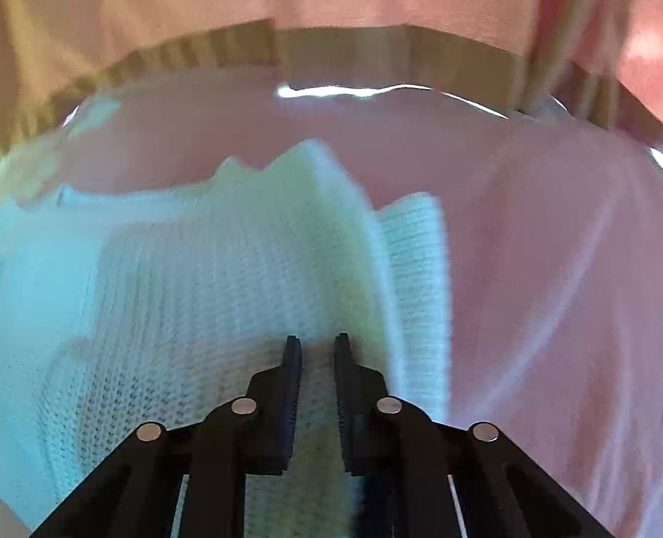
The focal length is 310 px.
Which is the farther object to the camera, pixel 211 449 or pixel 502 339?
pixel 502 339

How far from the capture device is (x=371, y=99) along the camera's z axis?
0.917 ft

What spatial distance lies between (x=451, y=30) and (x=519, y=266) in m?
0.231

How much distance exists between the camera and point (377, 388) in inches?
3.50

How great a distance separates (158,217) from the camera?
179 mm

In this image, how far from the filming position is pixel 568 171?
0.679 feet

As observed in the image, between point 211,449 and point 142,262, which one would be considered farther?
point 142,262

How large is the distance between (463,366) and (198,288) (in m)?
0.130

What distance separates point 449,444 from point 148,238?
6.75 inches

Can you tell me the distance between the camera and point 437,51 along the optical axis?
0.242 m

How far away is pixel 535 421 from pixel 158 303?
19.1cm

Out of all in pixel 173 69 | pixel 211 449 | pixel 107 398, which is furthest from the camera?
pixel 173 69

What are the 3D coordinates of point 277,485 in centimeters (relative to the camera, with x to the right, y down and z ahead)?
(-1.8, 7.6, 8.9)

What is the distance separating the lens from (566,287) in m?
0.152

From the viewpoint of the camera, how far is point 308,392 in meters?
0.109

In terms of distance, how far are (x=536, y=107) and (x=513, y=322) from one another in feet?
0.858

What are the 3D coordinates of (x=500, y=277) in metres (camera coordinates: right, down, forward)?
(0.095, 0.004, 0.159)

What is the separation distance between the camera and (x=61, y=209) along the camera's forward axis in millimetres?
202

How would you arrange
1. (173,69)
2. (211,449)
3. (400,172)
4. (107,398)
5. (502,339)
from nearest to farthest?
(211,449), (107,398), (502,339), (400,172), (173,69)

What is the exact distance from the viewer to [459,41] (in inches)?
8.75

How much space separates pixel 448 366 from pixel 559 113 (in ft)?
1.109

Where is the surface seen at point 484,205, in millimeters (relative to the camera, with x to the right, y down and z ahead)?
(103, -42, 189)
